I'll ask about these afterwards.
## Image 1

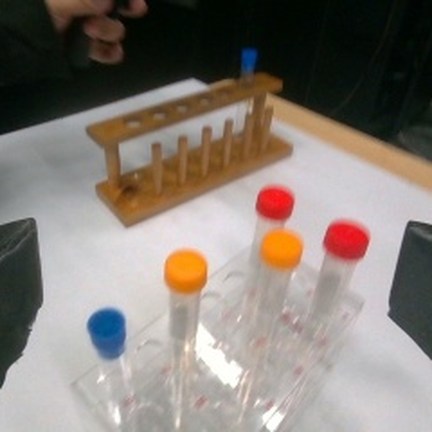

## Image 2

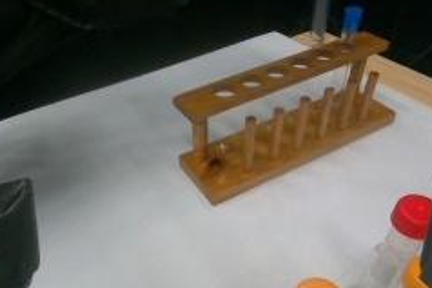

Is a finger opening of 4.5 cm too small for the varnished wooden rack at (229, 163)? Yes
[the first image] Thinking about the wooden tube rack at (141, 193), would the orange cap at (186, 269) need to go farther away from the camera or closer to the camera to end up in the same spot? Farther
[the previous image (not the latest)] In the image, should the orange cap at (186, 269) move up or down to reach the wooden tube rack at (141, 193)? Up
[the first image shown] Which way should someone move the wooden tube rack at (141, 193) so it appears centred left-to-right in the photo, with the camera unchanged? Right
